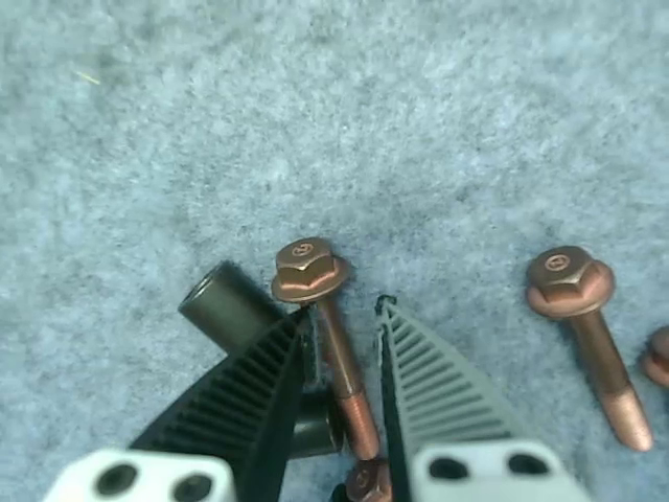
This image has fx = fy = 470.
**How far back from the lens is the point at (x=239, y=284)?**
124 millimetres

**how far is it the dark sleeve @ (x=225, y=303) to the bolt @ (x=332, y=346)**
30 millimetres

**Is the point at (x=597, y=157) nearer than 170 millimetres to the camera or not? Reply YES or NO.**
YES

